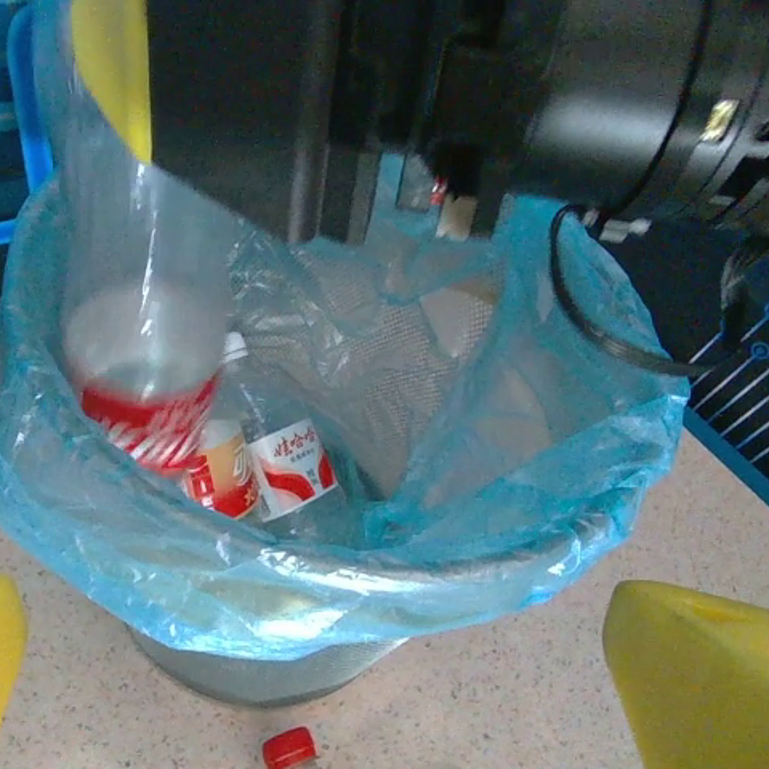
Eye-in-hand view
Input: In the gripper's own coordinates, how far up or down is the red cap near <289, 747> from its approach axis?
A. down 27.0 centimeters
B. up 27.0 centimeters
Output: A.
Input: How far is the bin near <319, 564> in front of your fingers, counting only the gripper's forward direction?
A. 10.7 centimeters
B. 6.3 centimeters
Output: B.
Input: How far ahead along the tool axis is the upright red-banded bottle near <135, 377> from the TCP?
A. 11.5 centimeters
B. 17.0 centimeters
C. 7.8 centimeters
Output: A.
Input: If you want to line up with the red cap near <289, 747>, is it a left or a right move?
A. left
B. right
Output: A.
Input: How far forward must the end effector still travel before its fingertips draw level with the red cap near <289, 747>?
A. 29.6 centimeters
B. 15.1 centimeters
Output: B.
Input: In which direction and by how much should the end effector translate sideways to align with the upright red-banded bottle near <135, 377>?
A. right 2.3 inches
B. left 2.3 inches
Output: B.
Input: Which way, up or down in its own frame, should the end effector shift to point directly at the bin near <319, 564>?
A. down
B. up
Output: A.
